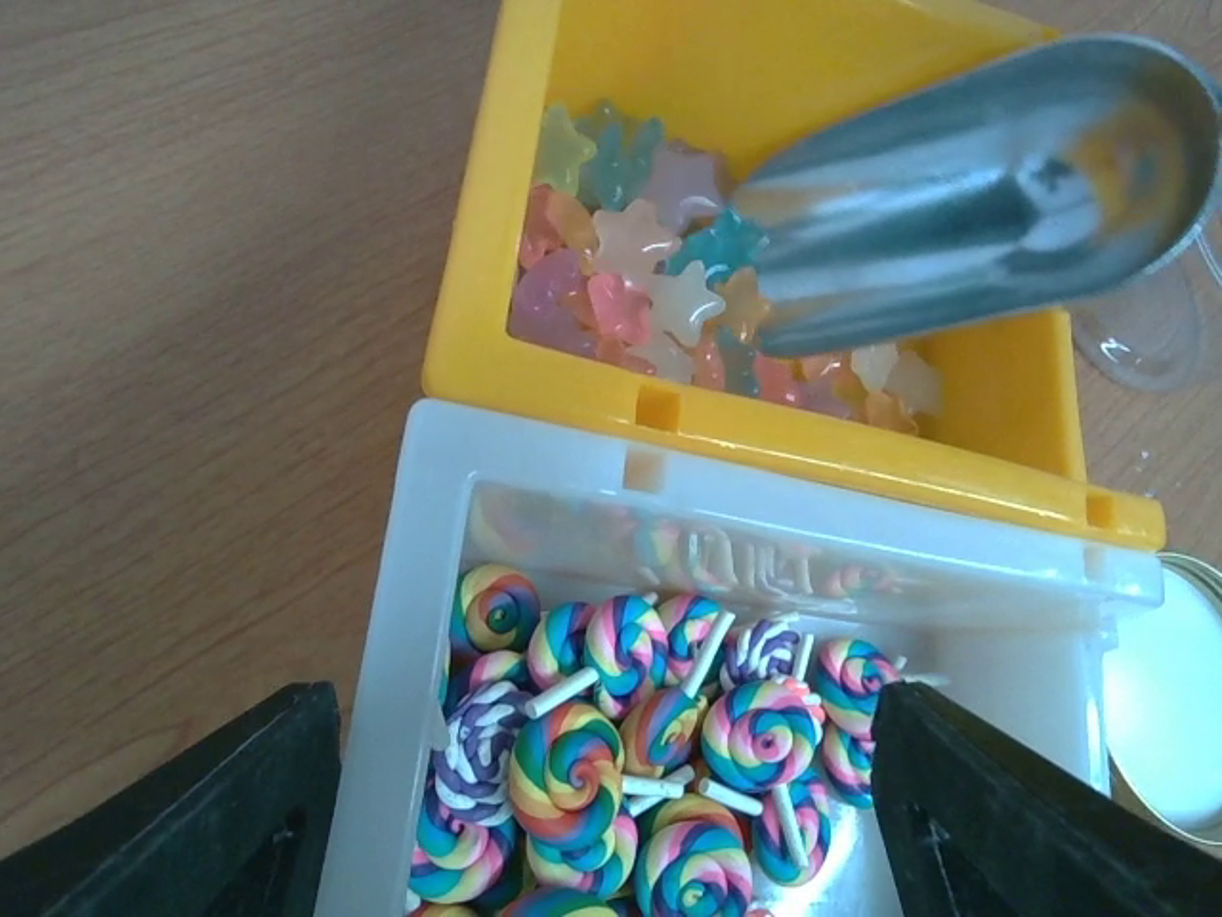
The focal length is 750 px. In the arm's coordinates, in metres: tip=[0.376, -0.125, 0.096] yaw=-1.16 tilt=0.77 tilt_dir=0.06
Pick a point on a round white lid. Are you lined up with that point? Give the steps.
Round white lid: pixel (1165, 667)
Going straight down, the gripper lands at: (513, 709)
Gap right in the picture ≈ 0.214 m
Gap up in the picture ≈ 0.009 m
Picture right, in the arm's axes = (cos(yaw), sin(yaw)) = (cos(-1.16), sin(-1.16)) = (0.399, -0.917)
Picture up, in the arm's axes = (-sin(yaw), cos(yaw)) = (0.917, 0.399)
Move = gap right · picture right + gap up · picture up = 0.214 · (0.399, -0.917) + 0.009 · (0.917, 0.399) = (0.094, -0.193) m
Goal = tip + move = (0.376, -0.125) + (0.094, -0.193) = (0.470, -0.318) m
Length of the move = √(0.094² + (-0.193)²) = 0.215 m
Lined up (within 0.02 m)? 0.215 ≥ 0.02, so no
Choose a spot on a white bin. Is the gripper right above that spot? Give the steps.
White bin: pixel (990, 606)
Going straight down, the gripper lands at: (513, 709)
Gap right in the picture ≈ 0.095 m
Gap up in the picture ≈ 0.021 m
Picture right, in the arm's axes = (cos(yaw), sin(yaw)) = (cos(-1.16), sin(-1.16)) = (0.399, -0.917)
Picture up, in the arm's axes = (-sin(yaw), cos(yaw)) = (0.917, 0.399)
Move = gap right · picture right + gap up · picture up = 0.095 · (0.399, -0.917) + 0.021 · (0.917, 0.399) = (0.057, -0.079) m
Goal = tip + move = (0.376, -0.125) + (0.057, -0.079) = (0.433, -0.204) m
Length of the move = √(0.057² + (-0.079)²) = 0.097 m
Lined up (within 0.02 m)? 0.097 ≥ 0.02, so no
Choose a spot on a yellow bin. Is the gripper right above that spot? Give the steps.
Yellow bin: pixel (739, 77)
Going straight down, the gripper lands at: (513, 709)
Gap right in the picture ≈ 0.047 m
Gap up in the picture ≈ 0.150 m
Picture right, in the arm's axes = (cos(yaw), sin(yaw)) = (cos(-1.16), sin(-1.16)) = (0.399, -0.917)
Picture up, in the arm's axes = (-sin(yaw), cos(yaw)) = (0.917, 0.399)
Move = gap right · picture right + gap up · picture up = 0.047 · (0.399, -0.917) + 0.150 · (0.917, 0.399) = (0.156, 0.017) m
Goal = tip + move = (0.376, -0.125) + (0.156, 0.017) = (0.532, -0.108) m
Length of the move = √(0.156² + 0.017²) = 0.157 m
Lined up (within 0.02 m)? 0.157 ≥ 0.02, so no
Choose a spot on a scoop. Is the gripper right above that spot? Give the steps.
Scoop: pixel (1041, 180)
Going straight down, the gripper lands at: (513, 709)
Gap right in the picture ≈ 0.108 m
Gap up in the picture ≈ 0.116 m
Picture right, in the arm's axes = (cos(yaw), sin(yaw)) = (cos(-1.16), sin(-1.16)) = (0.399, -0.917)
Picture up, in the arm's axes = (-sin(yaw), cos(yaw)) = (0.917, 0.399)
Move = gap right · picture right + gap up · picture up = 0.108 · (0.399, -0.917) + 0.116 · (0.917, 0.399) = (0.149, -0.053) m
Goal = tip + move = (0.376, -0.125) + (0.149, -0.053) = (0.525, -0.178) m
Length of the move = √(0.149² + (-0.053)²) = 0.158 m
Lined up (within 0.02 m)? 0.158 ≥ 0.02, so no
